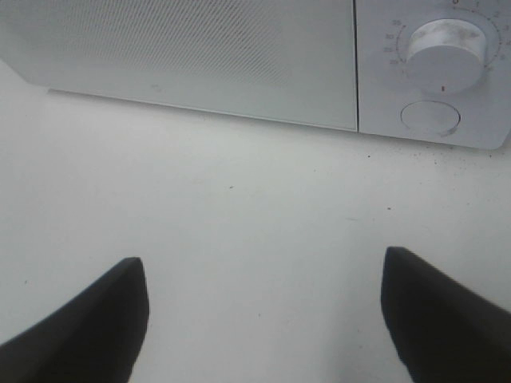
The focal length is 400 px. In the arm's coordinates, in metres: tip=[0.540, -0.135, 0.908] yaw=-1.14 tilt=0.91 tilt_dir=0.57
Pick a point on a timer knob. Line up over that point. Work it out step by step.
Timer knob: pixel (445, 57)
Spot straight below the gripper: (292, 351)
Gap right in the image ≈ 0.086 m
Gap up in the image ≈ 0.109 m
Image right, in the arm's axes = (cos(yaw), sin(yaw)) = (cos(-1.14), sin(-1.14)) = (0.418, -0.909)
Image up, in the arm's axes = (-sin(yaw), cos(yaw)) = (0.909, 0.418)
Move = gap right · image right + gap up · image up = 0.086 · (0.418, -0.909) + 0.109 · (0.909, 0.418) = (0.135, -0.033) m
New position = tip + move = (0.540, -0.135) + (0.135, -0.033) = (0.675, -0.168) m
Distance to move = √(0.135² + (-0.033)²) = 0.139 m
Lined up to begin with (within 0.02 m)? 0.139 ≥ 0.02, so no
